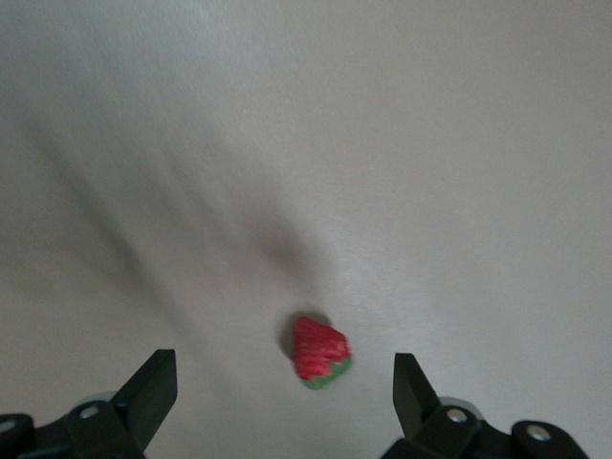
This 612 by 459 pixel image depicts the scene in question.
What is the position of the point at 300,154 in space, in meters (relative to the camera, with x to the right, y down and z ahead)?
(-0.004, -0.042, 0.196)

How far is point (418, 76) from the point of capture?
201 mm

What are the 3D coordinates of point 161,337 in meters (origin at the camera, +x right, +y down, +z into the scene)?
(-0.078, 0.055, 0.196)

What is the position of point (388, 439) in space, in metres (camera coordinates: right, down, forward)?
(0.049, 0.128, 0.228)

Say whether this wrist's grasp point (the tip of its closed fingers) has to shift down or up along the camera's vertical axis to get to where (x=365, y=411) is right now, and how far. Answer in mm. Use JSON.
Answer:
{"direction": "down", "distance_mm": 45}

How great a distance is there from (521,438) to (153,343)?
17.0 centimetres

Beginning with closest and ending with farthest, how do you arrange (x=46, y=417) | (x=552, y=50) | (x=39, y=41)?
1. (x=39, y=41)
2. (x=46, y=417)
3. (x=552, y=50)

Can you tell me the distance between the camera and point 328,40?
190 millimetres

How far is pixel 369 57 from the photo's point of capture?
19.5 centimetres

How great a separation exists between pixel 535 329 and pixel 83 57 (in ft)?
0.971

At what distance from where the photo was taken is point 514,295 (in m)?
0.230

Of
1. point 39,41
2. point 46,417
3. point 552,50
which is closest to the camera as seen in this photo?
point 39,41

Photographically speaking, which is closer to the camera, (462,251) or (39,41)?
(39,41)

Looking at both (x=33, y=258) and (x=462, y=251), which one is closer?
(x=33, y=258)

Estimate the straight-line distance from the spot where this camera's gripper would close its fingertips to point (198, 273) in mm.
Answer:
70

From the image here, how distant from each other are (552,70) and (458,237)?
11.1cm

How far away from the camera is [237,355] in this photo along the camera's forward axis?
0.205 metres

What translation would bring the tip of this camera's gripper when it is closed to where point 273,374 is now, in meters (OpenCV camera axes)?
(-0.010, 0.018, 0.045)

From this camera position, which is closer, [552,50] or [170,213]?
[170,213]

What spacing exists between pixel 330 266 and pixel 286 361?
6.0cm

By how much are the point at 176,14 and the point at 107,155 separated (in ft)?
0.247

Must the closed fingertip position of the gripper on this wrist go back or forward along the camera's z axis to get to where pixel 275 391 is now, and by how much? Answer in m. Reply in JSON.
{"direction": "forward", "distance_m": 0.047}

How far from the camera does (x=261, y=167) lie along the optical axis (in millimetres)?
193

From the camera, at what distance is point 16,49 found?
0.548 ft

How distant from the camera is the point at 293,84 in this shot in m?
0.190

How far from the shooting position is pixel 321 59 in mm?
191

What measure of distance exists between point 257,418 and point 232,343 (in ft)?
0.157
